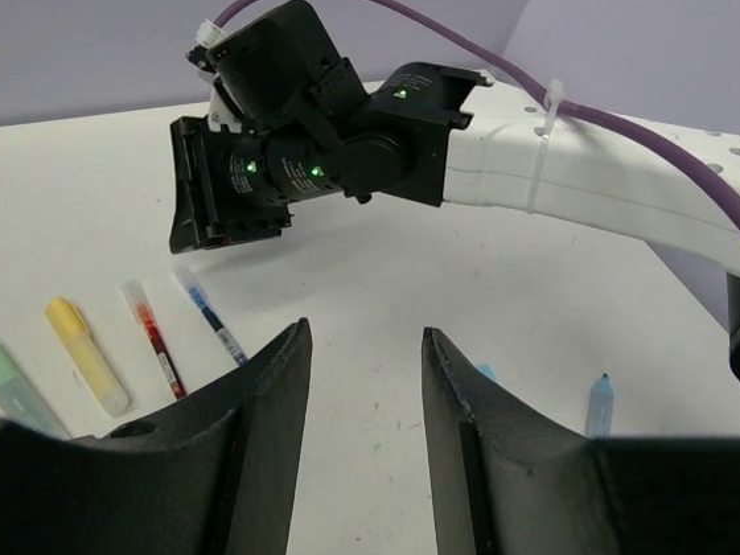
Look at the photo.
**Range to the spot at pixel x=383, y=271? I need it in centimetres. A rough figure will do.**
I'd say 59 centimetres.

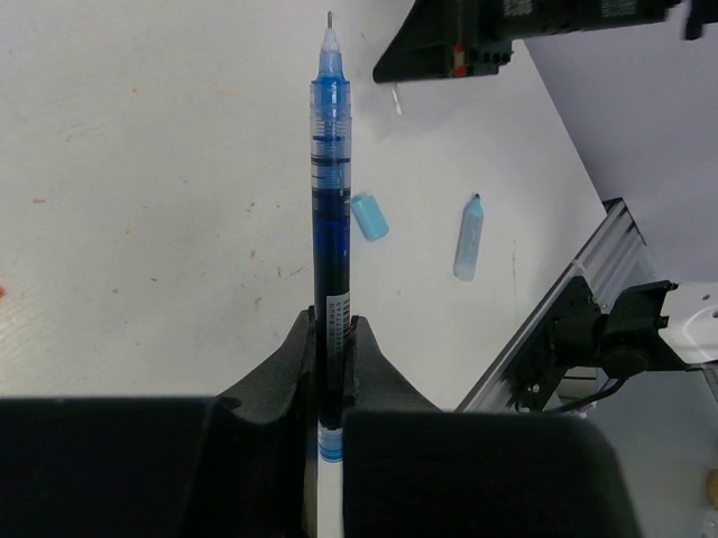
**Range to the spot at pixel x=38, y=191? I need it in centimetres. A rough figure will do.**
I'd say 29 centimetres.

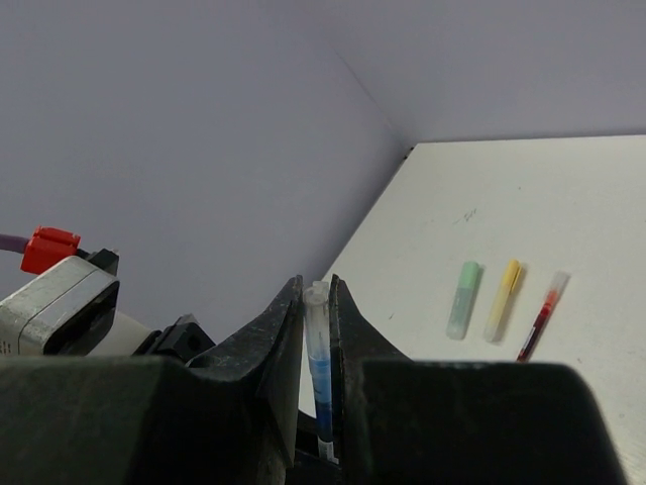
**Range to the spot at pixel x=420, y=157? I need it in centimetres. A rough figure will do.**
I'd say 86 centimetres.

